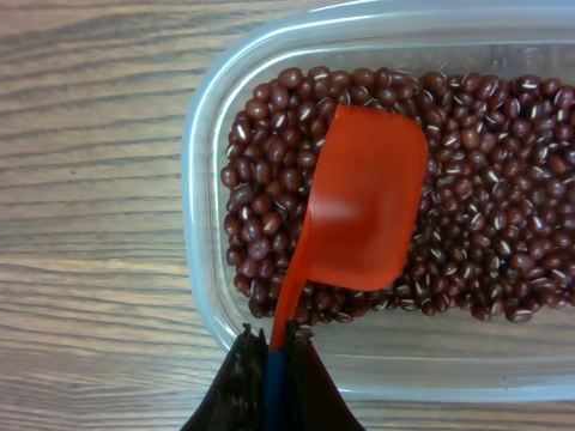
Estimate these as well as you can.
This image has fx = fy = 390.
Prompt: What is the distance between the camera and point [569, 296]?
A: 14.4 cm B: 40.3 cm C: 24.1 cm
Response: A: 14.4 cm

Prompt: Could you figure out which of point [144, 84] and point [331, 271] is farther away?
A: point [331, 271] B: point [144, 84]
Response: B: point [144, 84]

Prompt: How far does the camera sit from point [274, 190]?
A: 10.2 cm B: 20.2 cm C: 14.3 cm D: 7.2 cm
Response: C: 14.3 cm

Prompt: Please tell me the depth of point [376, 362] as seen from the camera.
A: 10.9 cm B: 20.1 cm
Response: B: 20.1 cm

Prompt: What depth would a depth sensor at the camera report for point [498, 44]?
A: 8.1 cm B: 16.8 cm
Response: B: 16.8 cm

Prompt: I want to know how far point [40, 177] is from the camera.
A: 5.2 cm B: 12.5 cm C: 19.4 cm D: 8.0 cm
Response: C: 19.4 cm

Prompt: Judging from the image, how far is point [498, 44] from point [144, 84]?
A: 11.2 cm B: 23.1 cm C: 16.1 cm D: 33.2 cm
Response: C: 16.1 cm

